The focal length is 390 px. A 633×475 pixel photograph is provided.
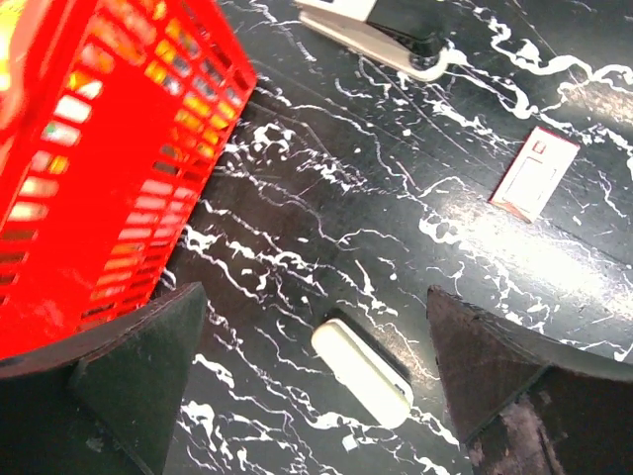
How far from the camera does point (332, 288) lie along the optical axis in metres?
0.380

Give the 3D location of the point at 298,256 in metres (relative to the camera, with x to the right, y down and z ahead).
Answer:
(-0.020, 0.016, 0.389)

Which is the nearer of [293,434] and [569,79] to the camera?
[569,79]

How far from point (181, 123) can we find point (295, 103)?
4.99 inches

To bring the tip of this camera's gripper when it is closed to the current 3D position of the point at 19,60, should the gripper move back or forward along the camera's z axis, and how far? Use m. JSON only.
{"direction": "forward", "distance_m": 0.020}

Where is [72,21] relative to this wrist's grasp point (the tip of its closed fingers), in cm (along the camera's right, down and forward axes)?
(-11.3, -12.2, 2.9)

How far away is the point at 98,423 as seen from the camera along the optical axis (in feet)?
0.258

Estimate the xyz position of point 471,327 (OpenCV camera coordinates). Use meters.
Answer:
(0.042, 0.024, 0.105)

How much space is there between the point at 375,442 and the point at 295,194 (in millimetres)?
255

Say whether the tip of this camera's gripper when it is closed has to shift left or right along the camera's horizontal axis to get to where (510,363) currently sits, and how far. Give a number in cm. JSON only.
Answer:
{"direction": "right", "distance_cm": 4.4}

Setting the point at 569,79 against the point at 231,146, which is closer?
the point at 569,79

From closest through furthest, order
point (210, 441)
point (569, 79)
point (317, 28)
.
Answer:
point (569, 79), point (317, 28), point (210, 441)

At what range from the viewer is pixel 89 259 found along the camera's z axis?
29.0cm

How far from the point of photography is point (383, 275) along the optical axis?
0.368 meters

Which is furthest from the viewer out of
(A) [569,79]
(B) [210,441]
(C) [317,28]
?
(B) [210,441]

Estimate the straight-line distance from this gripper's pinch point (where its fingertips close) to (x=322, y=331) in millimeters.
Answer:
204

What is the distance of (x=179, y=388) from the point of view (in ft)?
0.408

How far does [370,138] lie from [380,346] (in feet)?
0.658

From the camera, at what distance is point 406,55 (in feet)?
1.156

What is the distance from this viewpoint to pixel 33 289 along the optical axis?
0.250 metres

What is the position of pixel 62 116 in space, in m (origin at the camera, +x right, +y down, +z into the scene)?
(-0.135, -0.066, 0.202)

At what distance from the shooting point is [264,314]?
39.7 cm

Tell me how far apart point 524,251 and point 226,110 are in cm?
30.1

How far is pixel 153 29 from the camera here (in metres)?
0.235

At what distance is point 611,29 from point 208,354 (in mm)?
481

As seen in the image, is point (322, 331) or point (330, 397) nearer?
point (322, 331)

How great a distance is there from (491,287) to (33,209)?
348 millimetres
